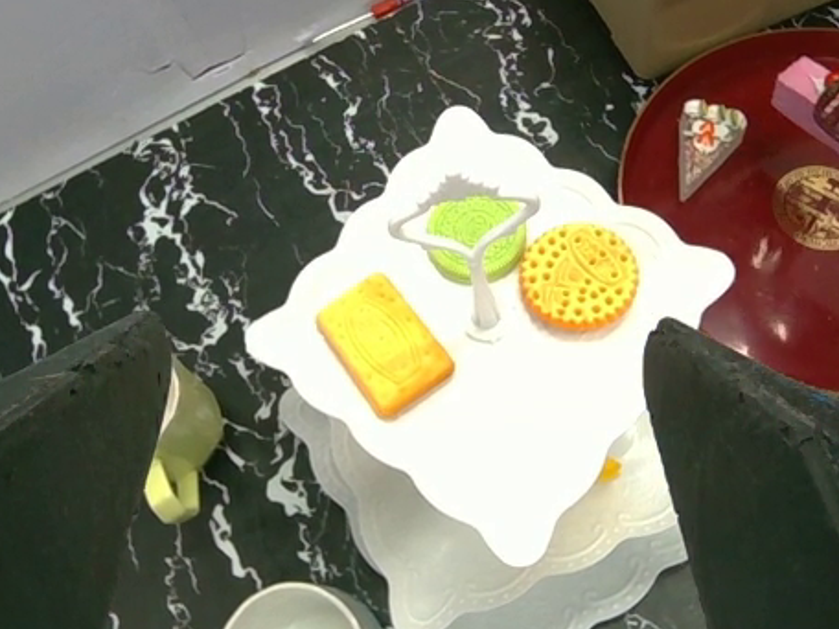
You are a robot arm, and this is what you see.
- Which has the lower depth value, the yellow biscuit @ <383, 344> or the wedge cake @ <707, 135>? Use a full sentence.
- Of the yellow biscuit @ <383, 344> and the wedge cake @ <707, 135>, the shallower in depth is the yellow biscuit.
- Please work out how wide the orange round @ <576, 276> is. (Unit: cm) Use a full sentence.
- Edge to edge, the orange round @ <576, 276> spans 4.8cm.
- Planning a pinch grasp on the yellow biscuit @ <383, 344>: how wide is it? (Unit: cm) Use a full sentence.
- The width across the yellow biscuit @ <383, 344> works out to 3.6cm.
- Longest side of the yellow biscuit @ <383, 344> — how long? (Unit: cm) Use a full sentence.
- The length of the yellow biscuit @ <383, 344> is about 5.6cm.
